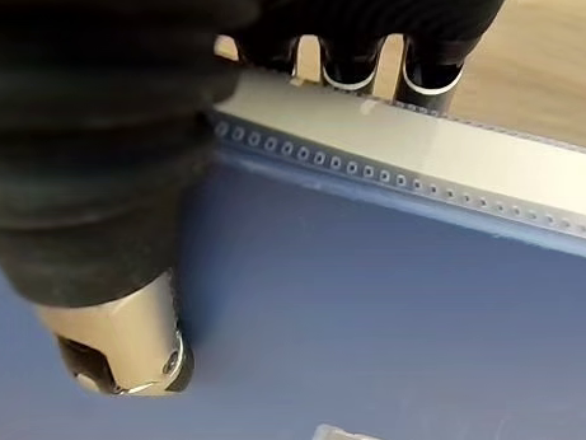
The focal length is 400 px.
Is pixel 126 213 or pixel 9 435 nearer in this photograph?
pixel 126 213

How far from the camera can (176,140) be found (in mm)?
70

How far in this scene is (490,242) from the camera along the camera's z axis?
91 mm

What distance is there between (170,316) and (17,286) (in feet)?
0.115

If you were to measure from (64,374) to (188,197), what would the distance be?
0.326 ft

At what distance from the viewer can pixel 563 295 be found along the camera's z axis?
0.098 m

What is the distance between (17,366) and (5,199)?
12.2 cm

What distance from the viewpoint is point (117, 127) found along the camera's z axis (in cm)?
6.1

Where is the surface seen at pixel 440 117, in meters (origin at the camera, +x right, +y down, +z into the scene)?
(0.035, -0.024, 0.101)

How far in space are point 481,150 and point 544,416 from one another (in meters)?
0.084

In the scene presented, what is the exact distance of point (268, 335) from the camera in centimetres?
11.5

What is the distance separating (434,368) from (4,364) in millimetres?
154

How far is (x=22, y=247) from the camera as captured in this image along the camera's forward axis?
6.6 cm

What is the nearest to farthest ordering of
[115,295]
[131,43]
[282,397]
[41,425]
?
[131,43] < [115,295] < [282,397] < [41,425]

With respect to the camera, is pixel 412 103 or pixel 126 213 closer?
pixel 126 213

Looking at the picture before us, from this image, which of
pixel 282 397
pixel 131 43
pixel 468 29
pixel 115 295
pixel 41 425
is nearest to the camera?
pixel 131 43

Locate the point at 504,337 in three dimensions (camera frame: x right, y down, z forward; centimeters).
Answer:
(5.3, 3.0, 10.7)

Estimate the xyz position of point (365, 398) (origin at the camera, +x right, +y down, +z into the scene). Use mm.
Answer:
(22, 56, 127)

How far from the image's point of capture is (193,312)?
0.114m

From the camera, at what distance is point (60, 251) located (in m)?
0.067

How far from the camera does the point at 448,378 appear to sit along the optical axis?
0.117 metres

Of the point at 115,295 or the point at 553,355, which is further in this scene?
the point at 553,355
